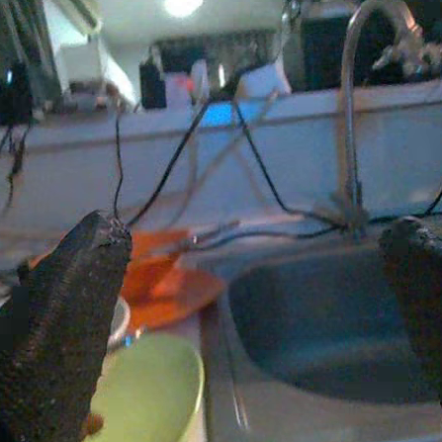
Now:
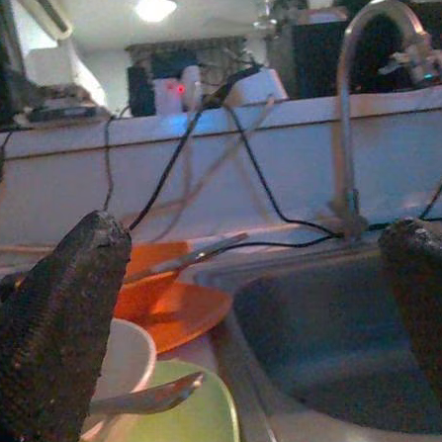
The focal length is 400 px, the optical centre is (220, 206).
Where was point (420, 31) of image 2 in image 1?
[413, 25]
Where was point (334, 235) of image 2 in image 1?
[337, 227]
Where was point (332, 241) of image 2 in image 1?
[335, 233]
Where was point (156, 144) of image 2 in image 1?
[165, 137]
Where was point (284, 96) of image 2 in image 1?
[288, 90]
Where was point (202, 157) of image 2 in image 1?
[207, 149]
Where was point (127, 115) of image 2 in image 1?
[140, 108]
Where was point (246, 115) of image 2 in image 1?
[249, 108]
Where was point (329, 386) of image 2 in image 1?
[325, 372]
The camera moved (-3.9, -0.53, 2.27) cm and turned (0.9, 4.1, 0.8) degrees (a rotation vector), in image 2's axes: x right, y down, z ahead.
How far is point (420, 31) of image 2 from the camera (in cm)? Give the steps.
Match in image 1: (413, 25)
Lens distortion: small
With the camera's turn undone = (413, 25) rotated by (-0.9, -4.1, -0.8) degrees = (375, 36)
Parallax in x = 375 − 420 = -45 px
Pixels from centre = 375 − 220 = 155 px
Depth = (focal length × move right − pixels from centre × move ahead) ÷ parallax = (400 × (-3.9) − 155 × 2.27) ÷ (-45) = (-1560 − 351.85) ÷ (-45) = -1911.85 ÷ (-45) = 42.5 cm
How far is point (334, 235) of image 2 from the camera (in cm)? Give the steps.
Match in image 1: (337, 227)
Lens distortion: small
With the camera's turn undone = (337, 227) rotated by (-0.9, -4.1, -0.8) degrees = (307, 231)
Parallax in x = 307 − 334 = -27 px
Pixels from centre = 307 − 220 = 87 px
Depth = (focal length × move right − pixels from centre × move ahead) ÷ parallax = (400 × (-3.9) − 87 × 2.27) ÷ (-27) = (-1560 − 197.49) ÷ (-27) = -1757.49 ÷ (-27) = 65.1 cm
